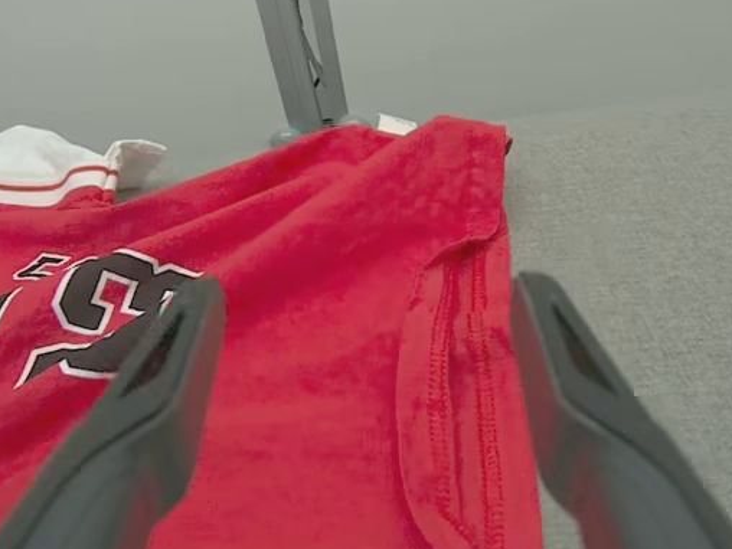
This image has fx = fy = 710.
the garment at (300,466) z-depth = 23.9 cm
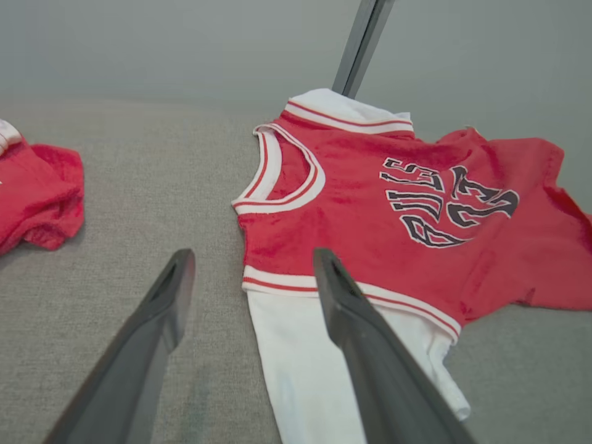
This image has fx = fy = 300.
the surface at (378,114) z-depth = 38.2 cm
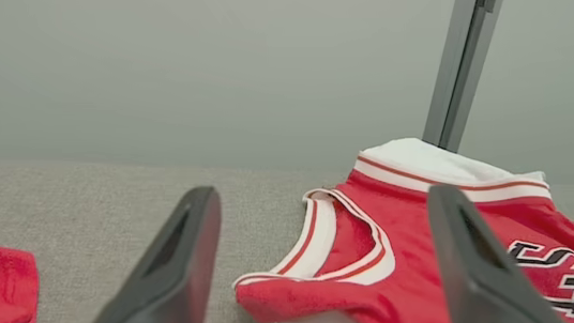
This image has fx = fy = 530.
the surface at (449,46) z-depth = 67.6 cm
